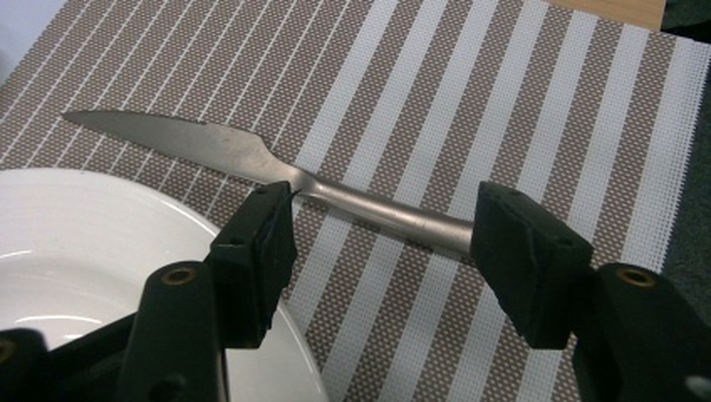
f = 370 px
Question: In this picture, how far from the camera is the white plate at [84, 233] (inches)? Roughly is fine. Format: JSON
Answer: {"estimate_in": 5}

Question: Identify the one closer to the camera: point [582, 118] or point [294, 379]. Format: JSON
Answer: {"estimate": "point [294, 379]"}

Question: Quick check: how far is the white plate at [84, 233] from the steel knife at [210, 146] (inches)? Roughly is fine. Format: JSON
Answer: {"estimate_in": 2}

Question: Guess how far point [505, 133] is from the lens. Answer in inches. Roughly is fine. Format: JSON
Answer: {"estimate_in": 6}

